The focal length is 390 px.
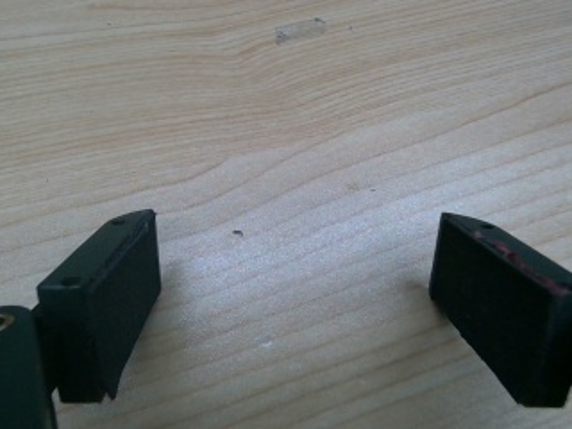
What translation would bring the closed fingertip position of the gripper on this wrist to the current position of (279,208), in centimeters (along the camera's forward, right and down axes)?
(0.7, -0.4, -1.0)

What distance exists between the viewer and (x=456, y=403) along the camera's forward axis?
100 millimetres

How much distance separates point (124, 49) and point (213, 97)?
0.146 ft

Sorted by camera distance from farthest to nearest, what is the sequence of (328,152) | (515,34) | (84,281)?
(515,34), (328,152), (84,281)

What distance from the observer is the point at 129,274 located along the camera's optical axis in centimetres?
7.4

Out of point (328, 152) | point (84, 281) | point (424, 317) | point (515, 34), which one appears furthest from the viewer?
point (515, 34)

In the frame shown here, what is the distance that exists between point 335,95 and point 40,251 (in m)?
0.111

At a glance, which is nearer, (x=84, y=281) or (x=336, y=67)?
(x=84, y=281)

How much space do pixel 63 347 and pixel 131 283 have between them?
1.7 cm

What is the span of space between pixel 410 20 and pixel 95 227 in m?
0.149

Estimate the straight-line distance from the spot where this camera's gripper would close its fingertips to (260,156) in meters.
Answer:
0.033

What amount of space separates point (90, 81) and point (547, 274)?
0.490ft

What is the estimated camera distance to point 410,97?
146mm

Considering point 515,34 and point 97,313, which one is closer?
point 97,313

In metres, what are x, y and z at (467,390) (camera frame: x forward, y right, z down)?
(0.102, 0.046, 0.045)

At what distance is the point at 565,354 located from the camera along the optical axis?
63 mm

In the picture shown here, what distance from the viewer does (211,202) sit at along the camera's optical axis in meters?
0.120

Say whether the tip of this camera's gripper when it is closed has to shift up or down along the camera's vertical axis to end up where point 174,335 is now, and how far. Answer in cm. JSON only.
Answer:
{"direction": "down", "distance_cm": 2.5}

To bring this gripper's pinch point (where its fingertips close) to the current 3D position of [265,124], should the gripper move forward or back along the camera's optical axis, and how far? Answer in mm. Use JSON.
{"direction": "forward", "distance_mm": 22}

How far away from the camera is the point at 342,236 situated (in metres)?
0.119

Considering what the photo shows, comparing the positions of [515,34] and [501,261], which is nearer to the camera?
[501,261]

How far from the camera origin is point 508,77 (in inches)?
6.08

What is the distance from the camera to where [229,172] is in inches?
4.96

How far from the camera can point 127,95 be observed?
138mm

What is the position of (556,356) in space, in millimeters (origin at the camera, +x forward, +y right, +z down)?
(63, 42, 22)

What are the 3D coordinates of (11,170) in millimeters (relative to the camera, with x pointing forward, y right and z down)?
(120, -90, -14)

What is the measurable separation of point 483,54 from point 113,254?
15.9 cm
